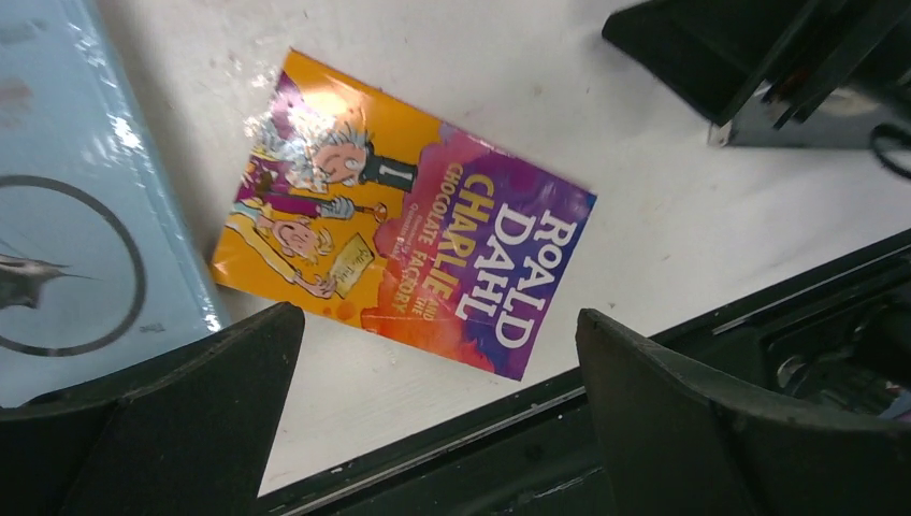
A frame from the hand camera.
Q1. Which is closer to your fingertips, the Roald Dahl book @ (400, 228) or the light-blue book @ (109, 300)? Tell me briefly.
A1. The Roald Dahl book is closer.

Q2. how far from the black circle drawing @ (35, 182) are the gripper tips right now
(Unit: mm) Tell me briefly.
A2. Approximately 201 millimeters.

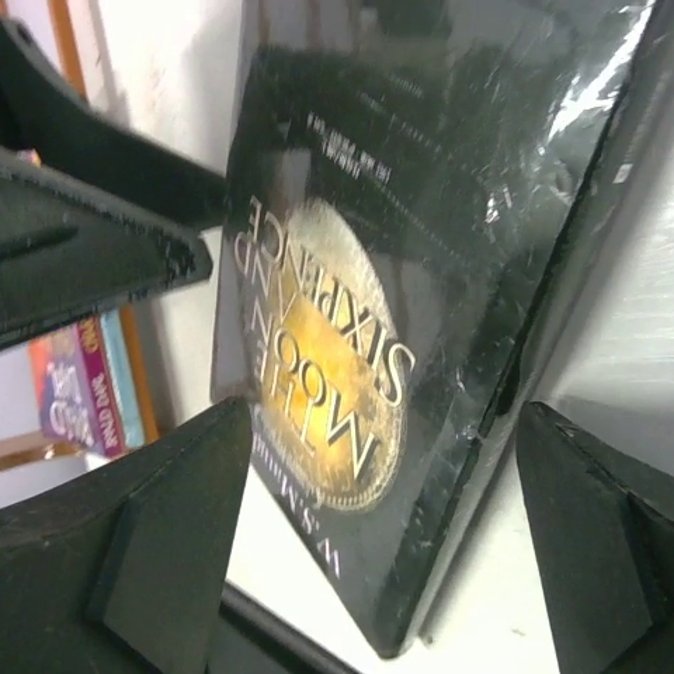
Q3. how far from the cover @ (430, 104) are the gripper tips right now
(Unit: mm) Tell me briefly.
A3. Approximately 73 millimeters.

